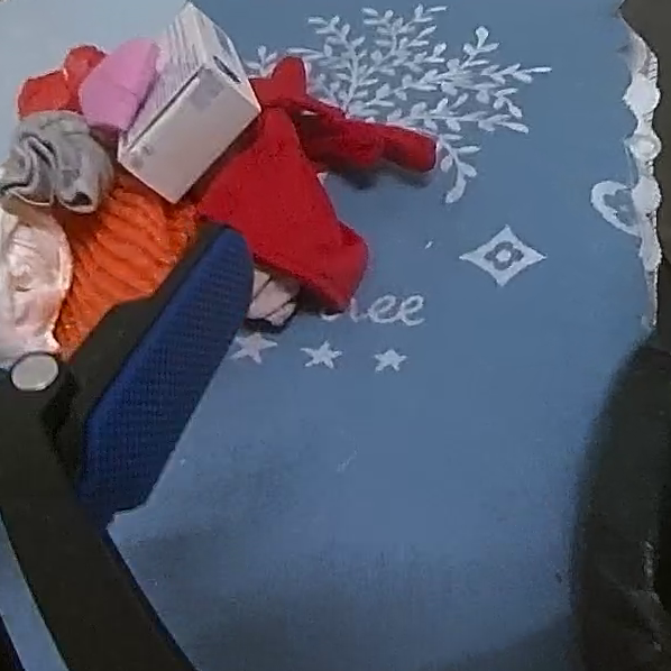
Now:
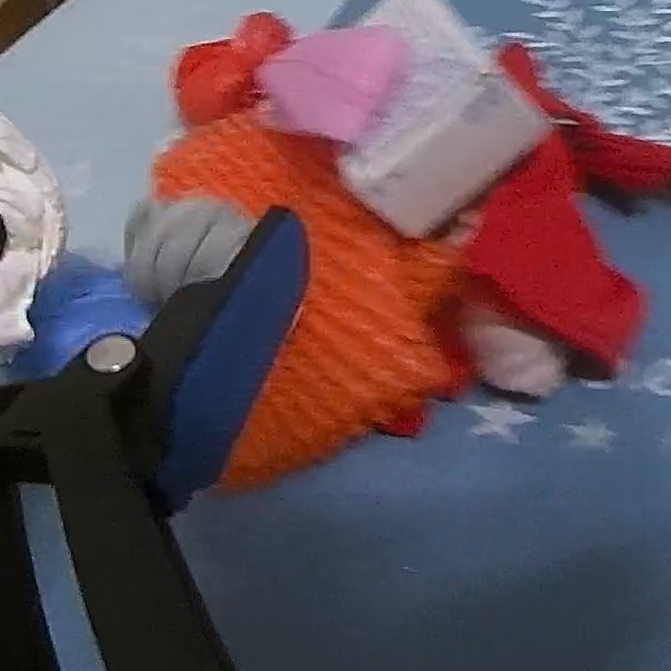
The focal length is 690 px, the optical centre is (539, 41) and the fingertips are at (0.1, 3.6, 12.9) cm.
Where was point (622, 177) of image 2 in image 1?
[351, 154]
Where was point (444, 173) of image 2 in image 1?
[181, 147]
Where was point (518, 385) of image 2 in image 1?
[258, 313]
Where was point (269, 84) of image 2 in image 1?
[82, 99]
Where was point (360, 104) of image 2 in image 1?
[128, 101]
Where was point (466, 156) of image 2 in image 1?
[197, 134]
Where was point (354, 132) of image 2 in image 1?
[125, 122]
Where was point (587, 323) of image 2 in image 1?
[318, 268]
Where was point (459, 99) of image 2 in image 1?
[187, 89]
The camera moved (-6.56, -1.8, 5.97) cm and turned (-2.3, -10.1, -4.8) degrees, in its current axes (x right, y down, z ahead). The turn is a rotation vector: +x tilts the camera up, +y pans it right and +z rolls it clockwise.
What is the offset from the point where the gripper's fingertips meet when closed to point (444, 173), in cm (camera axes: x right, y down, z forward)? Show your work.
Same point in image 1: (181, 147)
Lens distortion: too large to triangulate
Depth by eye ≈ 20.0 cm
Right of the camera = (x - centre x) * depth / focal length = (444 - 539) * 20.0 / 690 = -2.8 cm
Down from the camera = (y - centre y) * depth / focal length = (173 - 41) * 20.0 / 690 = 3.8 cm
From the fingertips = (right, down, depth) - fingertips = (-2.8, 3.8, 20.0) - (0.1, 3.6, 12.9) = (-2.9, 0.2, 7.1) cm
Between the fingers? no
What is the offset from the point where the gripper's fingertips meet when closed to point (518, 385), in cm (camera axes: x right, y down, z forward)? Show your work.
Same point in image 1: (258, 313)
Lens distortion: too large to triangulate
Depth by eye ≈ 18.8 cm
Right of the camera ≈ -0.6 cm
Down from the camera ≈ 10.3 cm
From the fingertips = (right, down, depth) - fingertips = (-0.6, 10.3, 18.8) - (0.1, 3.6, 12.9) = (-0.7, 6.7, 5.9) cm
Between the fingers? no
